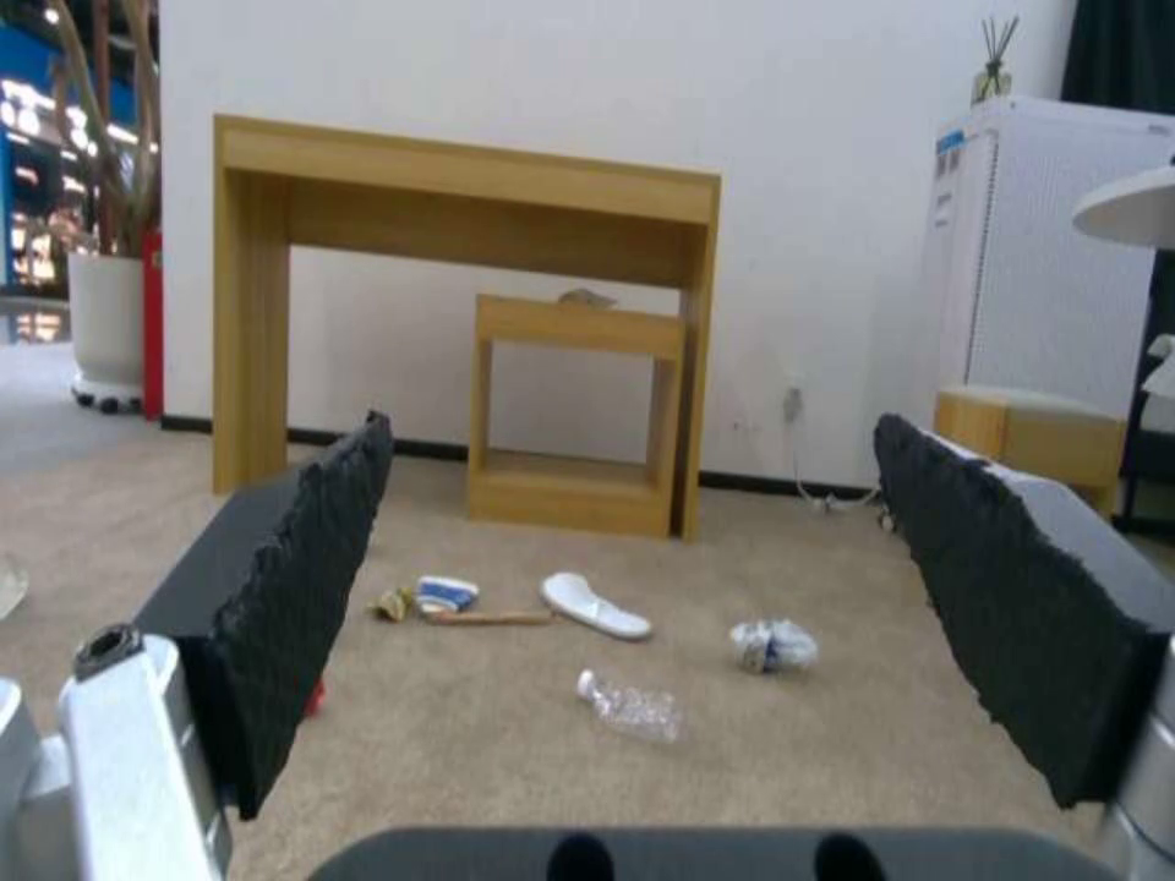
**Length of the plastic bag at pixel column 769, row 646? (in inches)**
Approximately 5.5 in.

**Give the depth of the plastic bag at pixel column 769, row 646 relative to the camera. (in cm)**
The depth is 105.4 cm.

